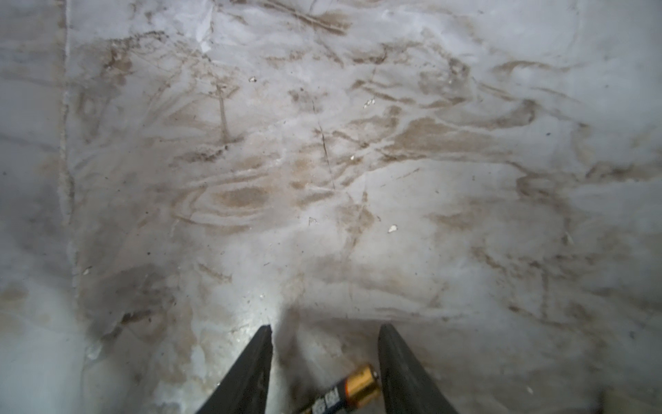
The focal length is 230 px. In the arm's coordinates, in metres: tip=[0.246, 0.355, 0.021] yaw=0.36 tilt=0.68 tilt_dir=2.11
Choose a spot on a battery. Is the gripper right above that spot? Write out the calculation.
Battery: at (355, 391)
Where the gripper would land: (325, 331)
Gap right in the image ≈ 0.012 m
Gap up in the image ≈ -0.019 m
Image right, in the arm's axes = (cos(yaw), sin(yaw)) = (cos(0.36), sin(0.36)) = (0.936, 0.352)
Image up, in the arm's axes = (-sin(yaw), cos(yaw)) = (-0.352, 0.936)
Move = gap right * image right + gap up * image up = 0.012 * (0.936, 0.352) + (-0.019) * (-0.352, 0.936) = (0.018, -0.014) m
Target = tip + move = (0.246, 0.355) + (0.018, -0.014) = (0.264, 0.341) m
Distance to move = sqrt(0.018^2 + (-0.014)^2) = 0.023 m
Lined up (within 0.02 m)? 0.023 >= 0.02, so no
